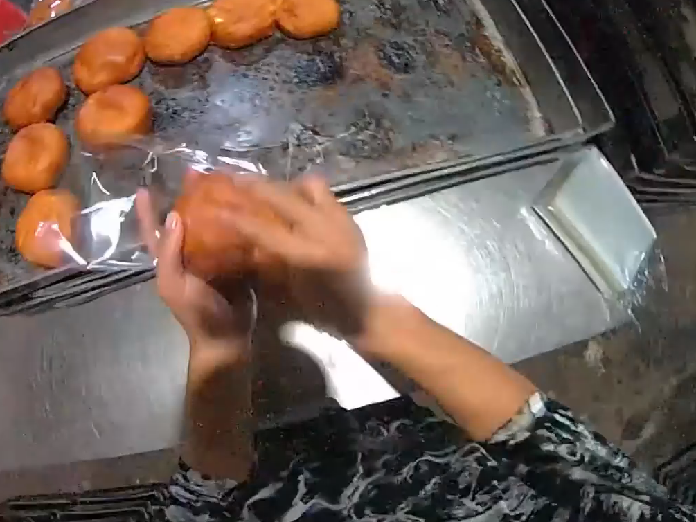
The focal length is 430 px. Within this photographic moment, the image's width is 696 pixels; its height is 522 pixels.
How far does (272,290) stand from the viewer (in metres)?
0.304

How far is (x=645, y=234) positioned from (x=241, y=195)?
629 mm

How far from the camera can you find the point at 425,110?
0.523 metres

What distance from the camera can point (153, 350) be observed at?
0.554 m

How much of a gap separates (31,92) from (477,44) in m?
0.616

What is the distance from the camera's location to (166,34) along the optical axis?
1.512ft

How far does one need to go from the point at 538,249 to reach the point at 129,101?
587mm

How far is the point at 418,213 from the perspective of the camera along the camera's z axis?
599 mm

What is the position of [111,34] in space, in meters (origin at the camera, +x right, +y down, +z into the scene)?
(-0.291, -0.303, 0.430)

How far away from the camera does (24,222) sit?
387 mm

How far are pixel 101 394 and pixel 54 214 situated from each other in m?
0.293

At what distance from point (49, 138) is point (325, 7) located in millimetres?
378

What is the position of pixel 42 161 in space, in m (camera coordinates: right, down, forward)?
(-0.341, -0.126, 0.386)

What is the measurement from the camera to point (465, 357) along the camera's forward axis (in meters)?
0.326

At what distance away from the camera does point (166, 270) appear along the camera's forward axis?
0.273m

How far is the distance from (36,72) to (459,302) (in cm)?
66.4

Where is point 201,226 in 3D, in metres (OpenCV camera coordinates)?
(-0.102, -0.026, 0.287)

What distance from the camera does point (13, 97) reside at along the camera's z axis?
1.300 feet
